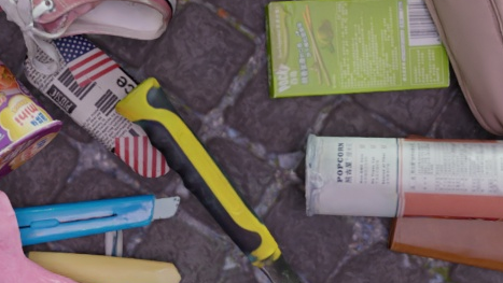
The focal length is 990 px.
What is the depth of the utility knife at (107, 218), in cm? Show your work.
Edges: (18, 227), (178, 206)
Actual span across the line of sight: about 14.1 cm
Span in the image = sqrt((178 - 18)^2 + (227 - 206)^2) = 161 px
Distance = focal length * actual span / span in the image = 990 * 14.1 / 161 = 86.7 cm
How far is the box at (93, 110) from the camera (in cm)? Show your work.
Edges: (26, 47), (168, 167)
Actual span across the line of sight: about 16.4 cm
Span in the image = sqrt((168 - 26)^2 + (167 - 47)^2) = 186 px
Distance = focal length * actual span / span in the image = 990 * 16.4 / 186 = 87.3 cm
